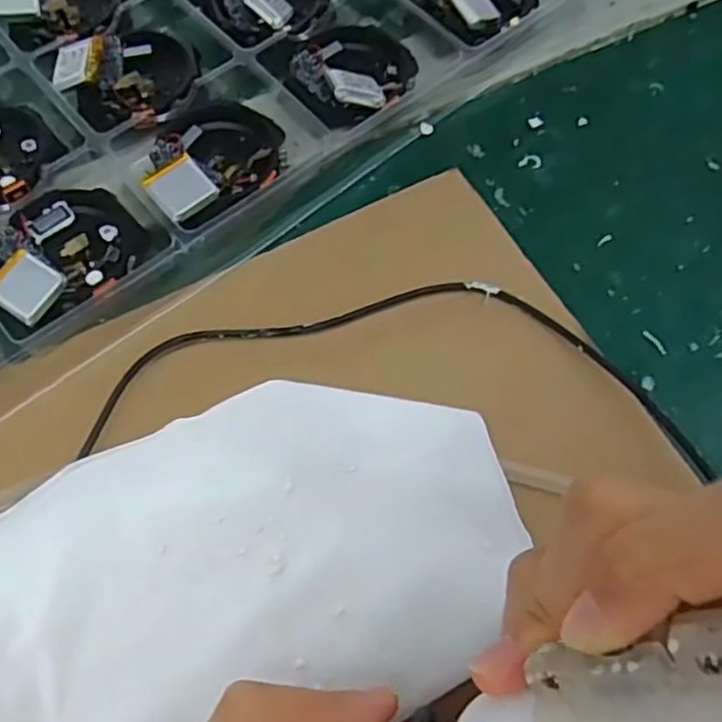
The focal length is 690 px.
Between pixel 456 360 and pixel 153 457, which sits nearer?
pixel 153 457

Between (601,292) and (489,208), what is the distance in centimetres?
5.5

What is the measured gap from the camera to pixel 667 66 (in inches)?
13.01

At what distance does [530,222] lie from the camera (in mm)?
290

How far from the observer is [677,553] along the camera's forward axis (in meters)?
0.12

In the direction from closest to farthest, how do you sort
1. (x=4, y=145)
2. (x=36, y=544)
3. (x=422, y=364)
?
(x=36, y=544) < (x=422, y=364) < (x=4, y=145)

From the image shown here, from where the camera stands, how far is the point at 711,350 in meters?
0.27

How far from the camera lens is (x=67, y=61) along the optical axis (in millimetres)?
284

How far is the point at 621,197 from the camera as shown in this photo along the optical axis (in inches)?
11.74

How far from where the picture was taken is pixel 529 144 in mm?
306

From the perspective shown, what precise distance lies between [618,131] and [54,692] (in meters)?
0.30

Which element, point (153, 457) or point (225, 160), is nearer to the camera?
point (153, 457)

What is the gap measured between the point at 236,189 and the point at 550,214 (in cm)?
12.6

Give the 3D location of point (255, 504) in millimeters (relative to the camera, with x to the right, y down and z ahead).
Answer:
(-35, 47, 220)

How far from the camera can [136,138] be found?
0.926ft

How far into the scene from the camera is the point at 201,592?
20.8cm

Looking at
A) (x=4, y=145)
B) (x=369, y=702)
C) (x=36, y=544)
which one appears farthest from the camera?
(x=4, y=145)

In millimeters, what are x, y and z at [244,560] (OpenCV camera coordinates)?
(-38, 64, 214)

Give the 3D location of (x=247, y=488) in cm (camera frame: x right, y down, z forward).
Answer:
(-3.7, 4.2, 22.1)

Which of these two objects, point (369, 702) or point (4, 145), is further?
point (4, 145)

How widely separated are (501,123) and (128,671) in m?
0.26

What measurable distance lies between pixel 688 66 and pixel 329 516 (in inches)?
10.20

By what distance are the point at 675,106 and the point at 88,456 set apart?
0.28m
